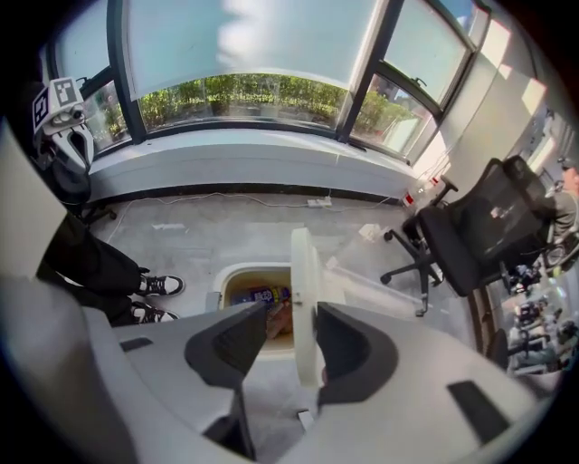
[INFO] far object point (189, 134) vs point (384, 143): point (384, 143)
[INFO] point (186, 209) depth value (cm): 81.9
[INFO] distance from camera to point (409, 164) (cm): 108.4
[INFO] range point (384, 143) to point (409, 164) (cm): 38.2
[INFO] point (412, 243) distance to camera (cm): 97.4
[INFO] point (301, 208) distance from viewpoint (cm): 97.0
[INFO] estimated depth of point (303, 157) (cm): 78.2
